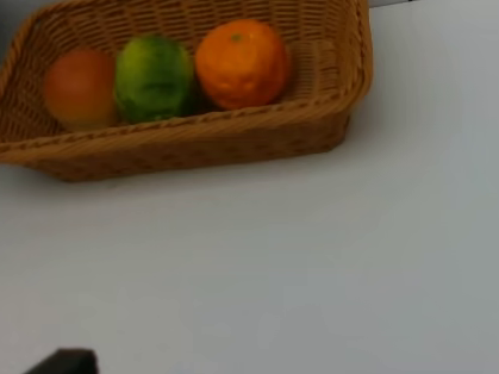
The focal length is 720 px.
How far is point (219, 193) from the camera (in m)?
0.535
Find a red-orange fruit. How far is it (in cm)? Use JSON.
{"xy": [79, 86], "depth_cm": 54.2}
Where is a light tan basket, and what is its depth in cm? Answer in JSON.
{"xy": [204, 137], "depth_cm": 49.1}
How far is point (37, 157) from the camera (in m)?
0.492
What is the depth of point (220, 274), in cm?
48.1
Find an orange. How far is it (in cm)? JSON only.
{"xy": [241, 63], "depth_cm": 53.6}
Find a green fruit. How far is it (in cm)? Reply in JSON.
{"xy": [153, 78], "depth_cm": 52.0}
